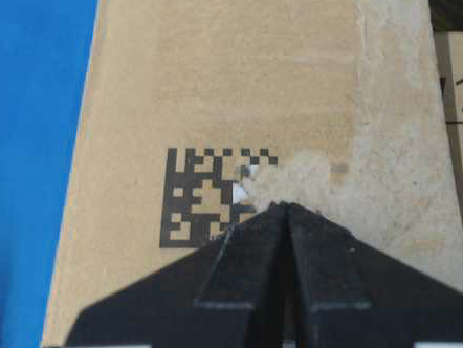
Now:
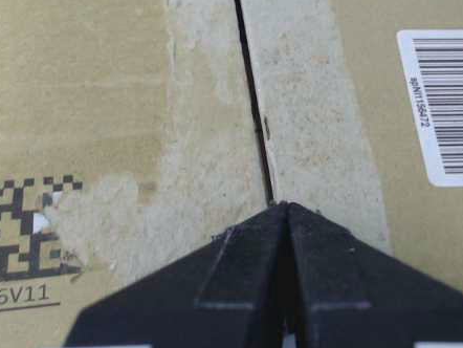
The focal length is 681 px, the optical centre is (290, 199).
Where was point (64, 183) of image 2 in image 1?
[260, 157]
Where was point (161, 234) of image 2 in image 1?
[354, 216]
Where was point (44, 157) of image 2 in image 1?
[241, 128]
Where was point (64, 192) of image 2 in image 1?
[260, 165]
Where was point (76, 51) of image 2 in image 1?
[269, 22]
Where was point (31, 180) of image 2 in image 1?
[230, 150]
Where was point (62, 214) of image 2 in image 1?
[259, 187]
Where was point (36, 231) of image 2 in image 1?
[235, 201]
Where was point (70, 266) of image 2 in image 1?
hidden
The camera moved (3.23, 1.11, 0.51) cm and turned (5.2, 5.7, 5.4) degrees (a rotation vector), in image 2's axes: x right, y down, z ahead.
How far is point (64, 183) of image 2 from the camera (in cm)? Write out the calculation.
In image 1: (260, 157)
Lens distortion: small
Corrected for the turn = (260, 157) rotated by (-5.2, -5.7, -5.4) degrees = (191, 225)
Shift in x = 191 - 64 = 127 px
Pixels from centre = 191 - 290 = -99 px
Depth = (focal length * move right - pixels from centre * move ahead) / shift = (681 * 3.23 - (-99) * 0.51) / 127 = (2199.63 - (-50.49)) / 127 = 2250.12 / 127 = 17.7 cm
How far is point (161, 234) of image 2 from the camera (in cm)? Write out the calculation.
In image 1: (354, 216)
Lens distortion: small
Corrected for the turn = (354, 216) rotated by (-5.2, -5.7, -5.4) degrees = (291, 275)
Shift in x = 291 - 161 = 130 px
Pixels from centre = 291 - 290 = 1 px
Depth = (focal length * move right - pixels from centre * move ahead) / shift = (681 * 3.23 - 1 * 0.51) / 130 = (2199.63 - 0.51) / 130 = 2199.12 / 130 = 16.9 cm
